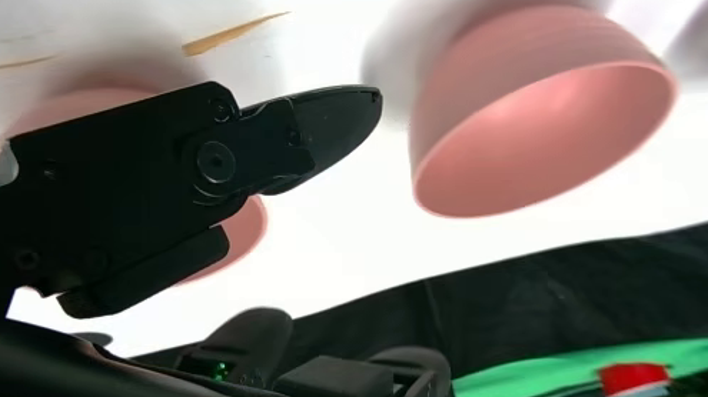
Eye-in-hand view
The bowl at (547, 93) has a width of 10.9 centimetres.
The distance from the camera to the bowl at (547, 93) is 31.0 centimetres.
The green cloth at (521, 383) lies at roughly 83.2 centimetres from the camera.
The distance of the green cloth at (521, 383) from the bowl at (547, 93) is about 60.0 centimetres.
